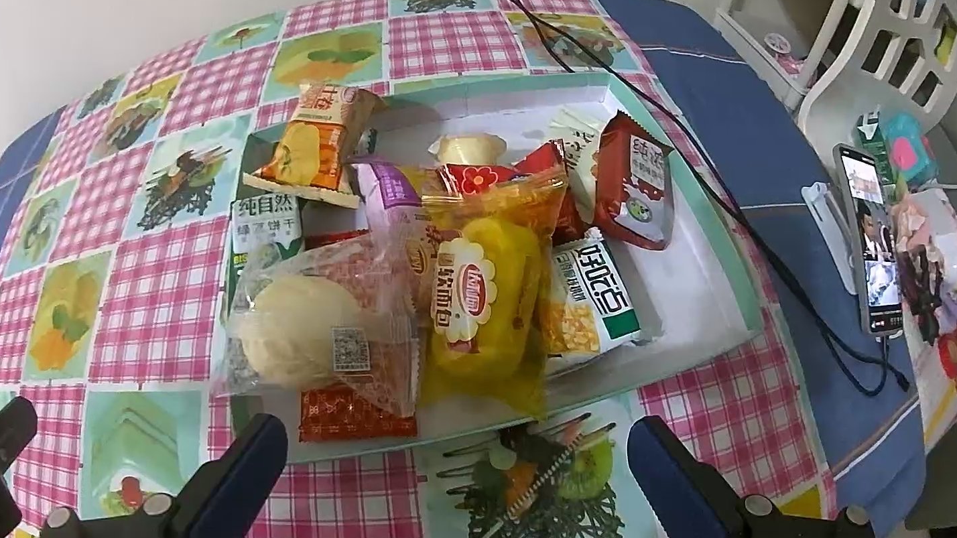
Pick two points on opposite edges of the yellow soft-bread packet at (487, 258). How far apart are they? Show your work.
Actual size: about 9.8 cm
Edge pixels: (475, 395), (495, 184)
Size in the image = sqrt((495 - 475)^2 + (395 - 184)^2) = 212 px
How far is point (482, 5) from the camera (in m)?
0.381
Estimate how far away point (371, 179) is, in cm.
21.2
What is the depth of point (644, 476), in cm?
9.3
